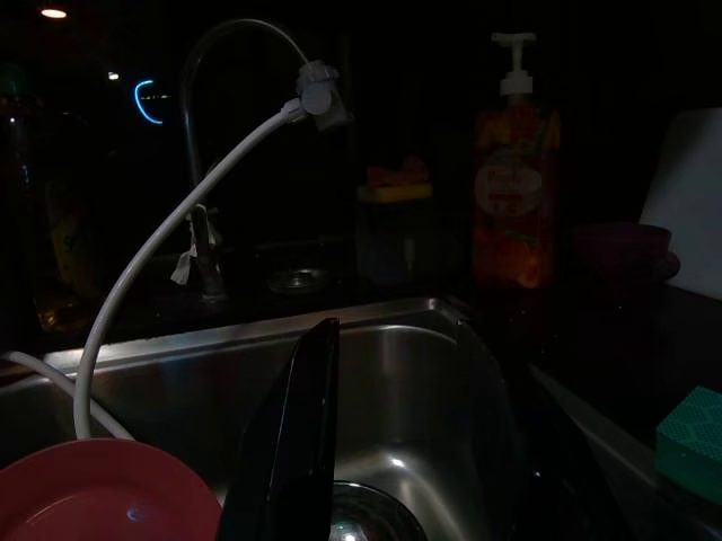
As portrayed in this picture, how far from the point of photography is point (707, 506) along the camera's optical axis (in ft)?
0.745

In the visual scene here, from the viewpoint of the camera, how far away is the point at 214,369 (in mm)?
492

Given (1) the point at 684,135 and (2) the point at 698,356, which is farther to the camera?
(1) the point at 684,135

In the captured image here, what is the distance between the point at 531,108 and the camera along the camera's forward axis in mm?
478

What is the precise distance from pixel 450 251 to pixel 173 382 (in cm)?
36.3

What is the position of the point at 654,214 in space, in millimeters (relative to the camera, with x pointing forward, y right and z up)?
(530, 351, 56)

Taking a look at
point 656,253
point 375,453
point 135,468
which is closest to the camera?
point 135,468

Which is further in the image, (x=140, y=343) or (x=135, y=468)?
(x=140, y=343)

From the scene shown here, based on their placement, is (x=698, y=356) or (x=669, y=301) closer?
(x=698, y=356)

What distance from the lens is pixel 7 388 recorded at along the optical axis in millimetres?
444

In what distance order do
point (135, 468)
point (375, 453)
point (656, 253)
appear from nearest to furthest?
point (135, 468)
point (656, 253)
point (375, 453)

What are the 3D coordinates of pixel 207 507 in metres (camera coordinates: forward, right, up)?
(0.342, -0.116, -0.188)

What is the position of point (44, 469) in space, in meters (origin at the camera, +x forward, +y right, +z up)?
(0.339, -0.237, -0.157)

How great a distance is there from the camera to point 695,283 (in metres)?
0.480

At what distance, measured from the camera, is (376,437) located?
1.739 feet

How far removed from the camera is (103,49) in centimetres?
51.2

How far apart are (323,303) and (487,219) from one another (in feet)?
0.717

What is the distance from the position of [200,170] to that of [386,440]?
1.243 ft

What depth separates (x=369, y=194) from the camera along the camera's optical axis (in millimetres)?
560

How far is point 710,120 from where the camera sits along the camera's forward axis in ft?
1.599

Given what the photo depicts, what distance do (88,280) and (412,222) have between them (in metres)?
0.381

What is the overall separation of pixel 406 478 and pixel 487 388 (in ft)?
1.579

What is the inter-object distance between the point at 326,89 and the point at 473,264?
0.283m
